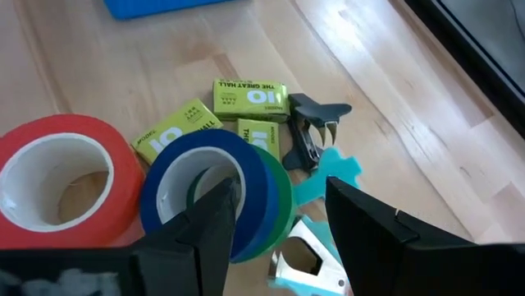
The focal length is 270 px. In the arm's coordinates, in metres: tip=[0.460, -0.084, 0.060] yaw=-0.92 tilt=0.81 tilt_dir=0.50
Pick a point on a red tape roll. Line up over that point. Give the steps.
Red tape roll: at (66, 146)
Going straight down, the gripper lands at: (278, 203)
Offset right in the image: about -0.102 m
Offset up in the image: about 0.023 m
Image right, in the arm's axes = (cos(yaw), sin(yaw)) = (cos(-0.92), sin(-0.92)) = (0.606, -0.796)
Image up, in the arm's axes = (-sin(yaw), cos(yaw)) = (0.796, 0.606)
Move = offset right * image right + offset up * image up = -0.102 * (0.606, -0.796) + 0.023 * (0.796, 0.606) = (-0.044, 0.095) m
Target = tip + move = (0.460, -0.084) + (-0.044, 0.095) = (0.416, 0.011) m
Length of the move = sqrt((-0.044)^2 + 0.095^2) = 0.105 m
Lined up before the move (within 0.02 m)? 0.105 >= 0.02, so no
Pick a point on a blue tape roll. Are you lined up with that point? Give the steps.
Blue tape roll: at (208, 148)
Going straight down, the gripper lands at: (278, 203)
Offset right in the image: about -0.034 m
Offset up in the image: about 0.022 m
Image right, in the arm's axes = (cos(yaw), sin(yaw)) = (cos(-0.92), sin(-0.92)) = (0.606, -0.796)
Image up, in the arm's axes = (-sin(yaw), cos(yaw)) = (0.796, 0.606)
Move = offset right * image right + offset up * image up = -0.034 * (0.606, -0.796) + 0.022 * (0.796, 0.606) = (-0.003, 0.040) m
Target = tip + move = (0.460, -0.084) + (-0.003, 0.040) = (0.457, -0.044) m
Length of the move = sqrt((-0.003)^2 + 0.040^2) = 0.040 m
Lined up (within 0.02 m)? 0.040 >= 0.02, so no
